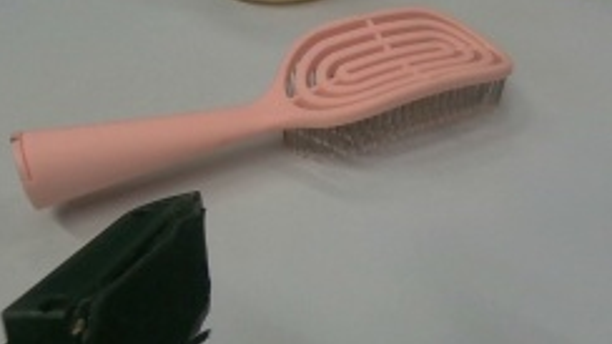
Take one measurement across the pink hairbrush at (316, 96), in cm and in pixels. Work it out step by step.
True span ≈ 21.0 cm
Edges: (29, 194), (482, 40)
Apparent span = sqrt((482 - 29)^2 + (194 - 40)^2) = 478 px
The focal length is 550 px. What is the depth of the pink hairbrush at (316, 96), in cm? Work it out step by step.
Distance from the camera = focal length * true span / apparent span = 550 * 21.0 / 478 = 24.2 cm
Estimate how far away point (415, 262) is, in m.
0.21
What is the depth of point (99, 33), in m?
0.33
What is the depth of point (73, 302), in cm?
6.1
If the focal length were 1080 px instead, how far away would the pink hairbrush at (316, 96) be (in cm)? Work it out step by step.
Distance from the camera = focal length * true span / apparent span = 1080 * 21.0 / 478 = 47.4 cm
